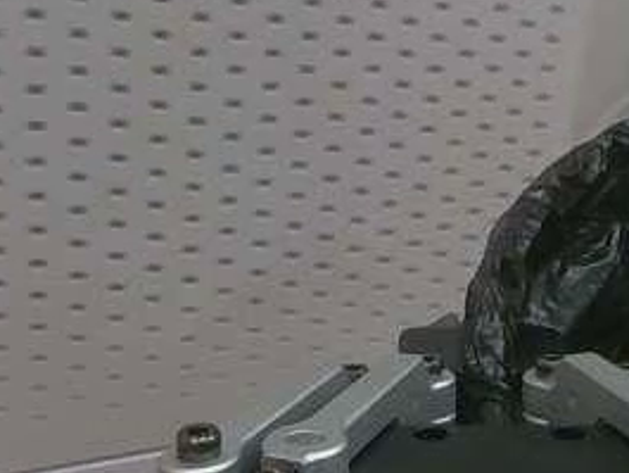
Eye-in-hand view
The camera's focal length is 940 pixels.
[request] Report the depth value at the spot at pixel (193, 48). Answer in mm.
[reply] roughly 409 millimeters
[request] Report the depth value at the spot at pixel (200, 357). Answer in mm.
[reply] roughly 476 millimeters
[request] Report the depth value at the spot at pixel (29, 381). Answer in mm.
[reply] roughly 452 millimeters
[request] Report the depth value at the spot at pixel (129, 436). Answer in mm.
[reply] roughly 481 millimeters
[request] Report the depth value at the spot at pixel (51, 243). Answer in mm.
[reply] roughly 427 millimeters
